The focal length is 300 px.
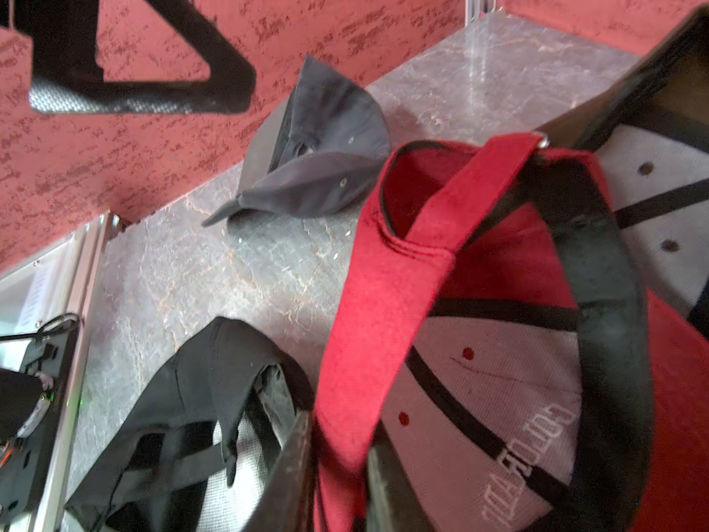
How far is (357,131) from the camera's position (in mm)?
339

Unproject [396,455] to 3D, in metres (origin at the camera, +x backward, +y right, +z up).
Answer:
(-0.077, 0.010, -0.044)

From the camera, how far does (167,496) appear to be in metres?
0.212

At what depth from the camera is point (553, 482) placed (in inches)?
6.77

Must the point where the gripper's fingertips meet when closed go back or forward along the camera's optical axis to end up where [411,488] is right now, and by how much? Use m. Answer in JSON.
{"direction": "back", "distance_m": 0.029}

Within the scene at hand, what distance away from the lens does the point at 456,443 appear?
20.5cm

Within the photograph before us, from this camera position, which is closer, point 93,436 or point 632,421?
point 632,421

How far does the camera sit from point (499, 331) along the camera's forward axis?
0.719 ft

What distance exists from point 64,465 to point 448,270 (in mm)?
408

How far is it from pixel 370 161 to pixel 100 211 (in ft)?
1.670

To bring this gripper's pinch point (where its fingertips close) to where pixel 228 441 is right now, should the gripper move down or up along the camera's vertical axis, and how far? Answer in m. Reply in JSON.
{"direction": "down", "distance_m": 0.042}

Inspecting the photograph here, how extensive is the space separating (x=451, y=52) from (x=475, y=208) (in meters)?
0.465

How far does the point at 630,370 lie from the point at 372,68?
531 mm

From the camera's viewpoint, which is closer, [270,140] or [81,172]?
[270,140]

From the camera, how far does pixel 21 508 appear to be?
25.6 cm

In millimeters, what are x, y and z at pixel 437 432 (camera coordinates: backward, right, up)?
(-212, 56, -107)

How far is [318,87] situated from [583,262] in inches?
11.43

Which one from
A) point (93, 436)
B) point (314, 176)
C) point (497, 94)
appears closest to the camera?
point (314, 176)

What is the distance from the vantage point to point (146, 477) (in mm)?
209

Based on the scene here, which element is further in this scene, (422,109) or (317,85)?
(422,109)

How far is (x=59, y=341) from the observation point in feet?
1.159

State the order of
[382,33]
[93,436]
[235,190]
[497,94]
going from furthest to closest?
1. [382,33]
2. [235,190]
3. [497,94]
4. [93,436]

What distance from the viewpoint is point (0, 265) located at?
493 mm

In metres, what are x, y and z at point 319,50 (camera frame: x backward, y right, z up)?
(-0.471, -0.057, 0.322)

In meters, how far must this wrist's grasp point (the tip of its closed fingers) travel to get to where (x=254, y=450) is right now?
0.176

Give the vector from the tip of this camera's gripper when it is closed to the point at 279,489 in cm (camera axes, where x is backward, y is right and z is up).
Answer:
(3.8, -1.4, 0.9)

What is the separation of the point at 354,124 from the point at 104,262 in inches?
16.51
